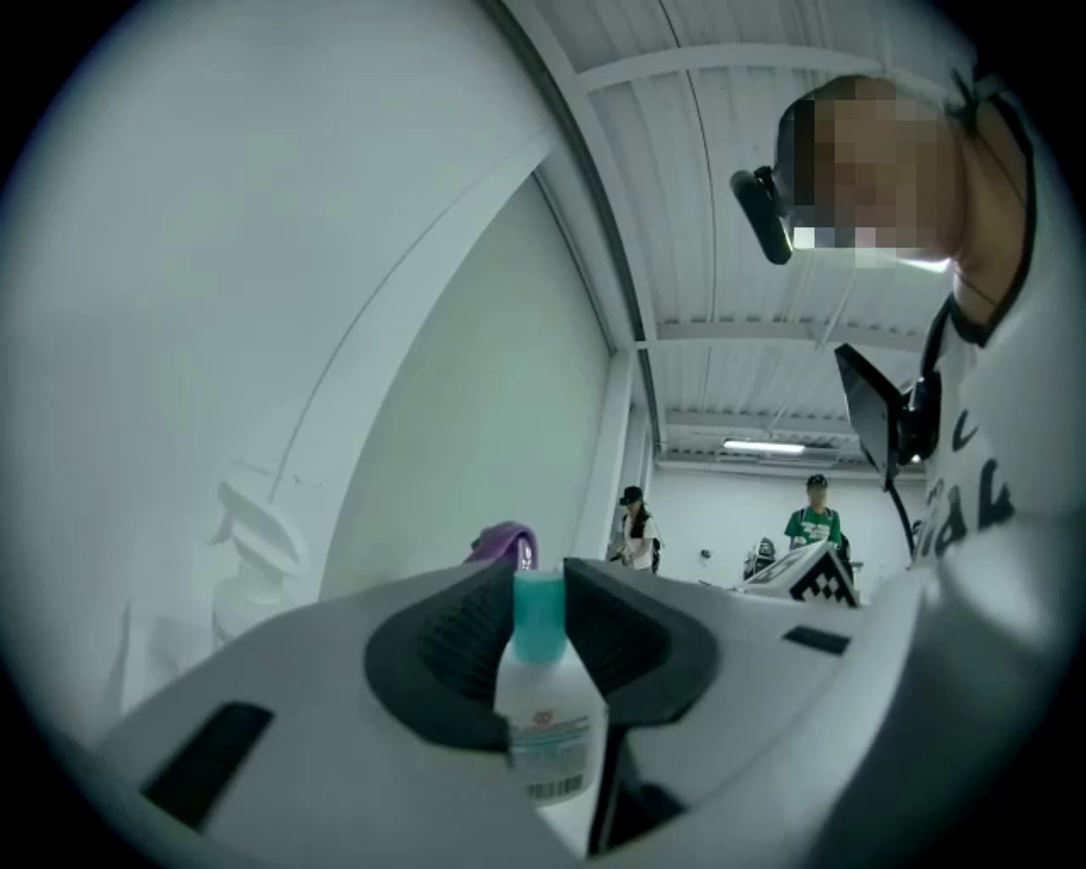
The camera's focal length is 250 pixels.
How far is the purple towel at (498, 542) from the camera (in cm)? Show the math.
Real size ≈ 10.3 cm
Opposite edges: (476, 540), (537, 547)
Size in pixels = √((537 − 476)² + (547 − 540)²) = 61 px
Depth = focal length × real size / size in pixels = 250 × 10.3 / 61 = 42.2 cm
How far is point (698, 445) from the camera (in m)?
4.12
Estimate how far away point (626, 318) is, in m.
1.81
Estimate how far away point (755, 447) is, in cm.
301.8
